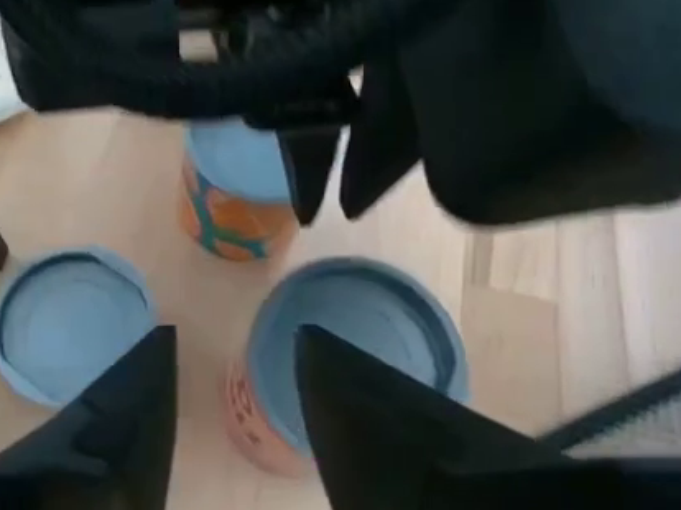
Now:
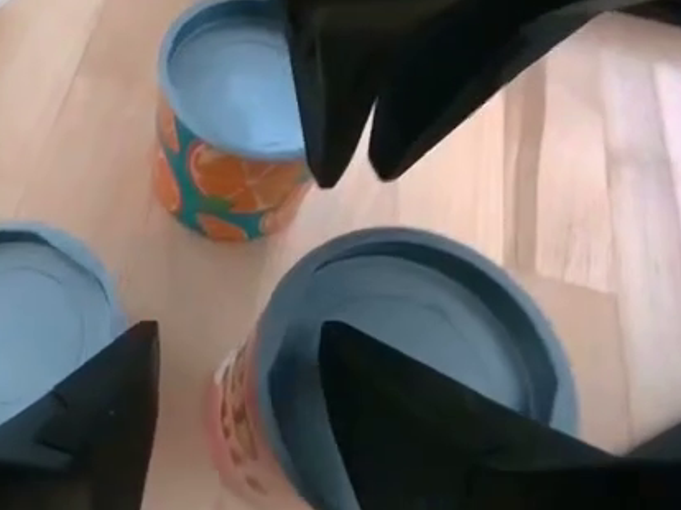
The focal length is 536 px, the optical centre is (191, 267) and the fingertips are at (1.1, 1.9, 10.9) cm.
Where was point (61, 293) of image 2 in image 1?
[111, 299]
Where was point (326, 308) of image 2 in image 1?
[300, 315]
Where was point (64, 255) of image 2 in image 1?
[113, 271]
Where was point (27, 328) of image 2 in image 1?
[86, 325]
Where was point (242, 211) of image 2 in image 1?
[248, 237]
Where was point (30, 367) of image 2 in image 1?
[92, 350]
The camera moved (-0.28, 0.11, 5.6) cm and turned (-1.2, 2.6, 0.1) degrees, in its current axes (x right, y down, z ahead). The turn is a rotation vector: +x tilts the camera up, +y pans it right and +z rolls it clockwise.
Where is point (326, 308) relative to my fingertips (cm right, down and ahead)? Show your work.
Match in image 1: (300, 315)
Lens distortion: small
With the camera's turn undone = (300, 315) rotated by (1.2, -2.6, -0.1) degrees = (275, 303)
Shift in x = 275 - 326 = -51 px
Pixels from centre = 275 - 191 = 84 px
Depth = (focal length * move right - pixels from centre * move ahead) / shift = (536 * (-0.28) - 84 * 5.6) / (-51) = (-150.08 - 470.4) / (-51) = -620.48 / (-51) = 12.2 cm
Right of the camera = (x - centre x) * depth / focal length = (326 - 191) * 12.2 / 536 = 3.1 cm
Down from the camera = (y - centre y) * depth / focal length = (308 - 267) * 12.2 / 536 = 0.9 cm
From the fingertips = (right, down, depth) - fingertips = (3.1, 0.9, 12.2) - (1.1, 1.9, 10.9) = (2.0, -1.0, 1.3) cm
Between the fingers? no
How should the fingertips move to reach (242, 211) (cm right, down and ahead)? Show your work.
Match in image 1: (248, 237)
Lens distortion: small
With the camera's turn undone = (248, 237) rotated by (1.2, -2.6, -0.1) degrees = (224, 226)
Shift in x = 224 - 242 = -18 px
Pixels from centre = 224 - 191 = 33 px
Depth = (focal length * move right - pixels from centre * move ahead) / shift = (536 * (-0.28) - 33 * 5.6) / (-18) = (-150.08 - 184.8) / (-18) = -334.88 / (-18) = 18.6 cm
Right of the camera = (x - centre x) * depth / focal length = (242 - 191) * 18.6 / 536 = 1.8 cm
Down from the camera = (y - centre y) * depth / focal length = (211 - 267) * 18.6 / 536 = -1.9 cm
From the fingertips = (right, down, depth) - fingertips = (1.8, -1.9, 18.6) - (1.1, 1.9, 10.9) = (0.7, -3.8, 7.7) cm
Between the fingers? no
